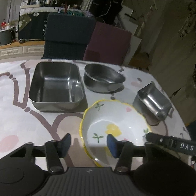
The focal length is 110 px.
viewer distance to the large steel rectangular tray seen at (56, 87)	277 mm
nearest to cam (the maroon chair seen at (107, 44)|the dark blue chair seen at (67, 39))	The dark blue chair
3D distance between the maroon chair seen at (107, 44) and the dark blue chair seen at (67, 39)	1011 mm
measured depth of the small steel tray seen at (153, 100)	376 mm
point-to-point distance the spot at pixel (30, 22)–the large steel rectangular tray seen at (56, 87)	1771 mm
